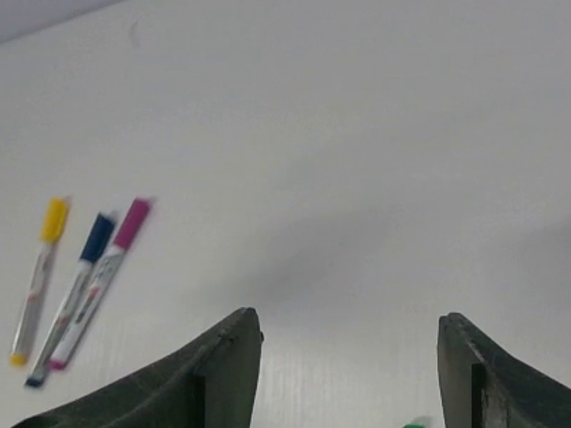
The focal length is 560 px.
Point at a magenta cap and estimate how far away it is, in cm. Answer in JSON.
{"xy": [137, 215], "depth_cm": 43.3}
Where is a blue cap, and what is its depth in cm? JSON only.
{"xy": [101, 229], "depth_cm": 43.8}
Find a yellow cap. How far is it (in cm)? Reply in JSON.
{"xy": [54, 222], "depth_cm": 46.3}
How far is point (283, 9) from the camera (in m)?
0.479
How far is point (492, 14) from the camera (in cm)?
40.0
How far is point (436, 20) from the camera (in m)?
0.415
